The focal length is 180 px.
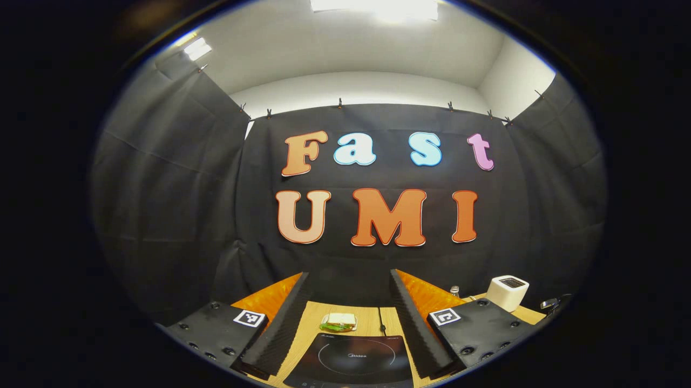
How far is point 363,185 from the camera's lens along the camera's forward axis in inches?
29.96

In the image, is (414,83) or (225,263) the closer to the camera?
(225,263)

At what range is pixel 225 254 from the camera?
64.6 cm

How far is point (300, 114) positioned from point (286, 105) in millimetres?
1002

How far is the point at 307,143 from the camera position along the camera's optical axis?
881 millimetres

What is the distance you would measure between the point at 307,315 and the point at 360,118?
111.5 cm

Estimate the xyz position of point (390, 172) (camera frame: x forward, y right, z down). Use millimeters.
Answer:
(752, 206, -116)

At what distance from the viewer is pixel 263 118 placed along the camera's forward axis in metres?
0.973

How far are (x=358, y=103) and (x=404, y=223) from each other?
0.840 metres

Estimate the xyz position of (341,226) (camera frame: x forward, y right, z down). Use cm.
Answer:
(73.8, -1.4, 15.7)

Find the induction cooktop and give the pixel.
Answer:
(353, 358)

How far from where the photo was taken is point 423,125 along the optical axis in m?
0.786

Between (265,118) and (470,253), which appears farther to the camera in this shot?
(265,118)

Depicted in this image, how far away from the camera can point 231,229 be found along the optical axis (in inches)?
29.09

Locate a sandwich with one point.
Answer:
[338,322]

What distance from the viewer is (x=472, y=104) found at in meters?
1.396

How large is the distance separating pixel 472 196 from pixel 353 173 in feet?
1.943

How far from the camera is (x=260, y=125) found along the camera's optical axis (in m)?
0.958

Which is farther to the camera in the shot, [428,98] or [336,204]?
[428,98]
